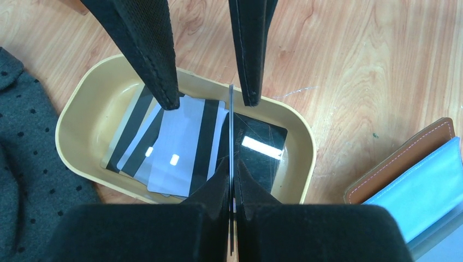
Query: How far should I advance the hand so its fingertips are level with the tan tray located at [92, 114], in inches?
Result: 2.5 inches
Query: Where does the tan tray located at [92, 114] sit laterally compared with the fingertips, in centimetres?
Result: Left 12.8 centimetres
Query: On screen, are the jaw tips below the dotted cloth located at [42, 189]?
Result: No
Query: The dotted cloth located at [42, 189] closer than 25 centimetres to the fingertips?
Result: Yes
